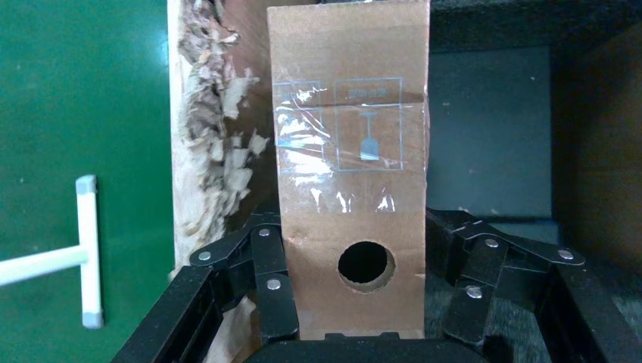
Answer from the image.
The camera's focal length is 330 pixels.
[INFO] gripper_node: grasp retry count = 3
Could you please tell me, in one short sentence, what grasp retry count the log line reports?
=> The log line reports a grasp retry count of 3.
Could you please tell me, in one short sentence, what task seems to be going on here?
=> A gripper seems to be picking up or moving a piece of cardboard packaging.
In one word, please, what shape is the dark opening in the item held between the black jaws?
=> Circle
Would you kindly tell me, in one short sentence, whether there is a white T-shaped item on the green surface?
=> Yes, a white T-shaped item is on the green surface.
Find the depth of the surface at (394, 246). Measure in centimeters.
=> Approximately 12.3 cm.
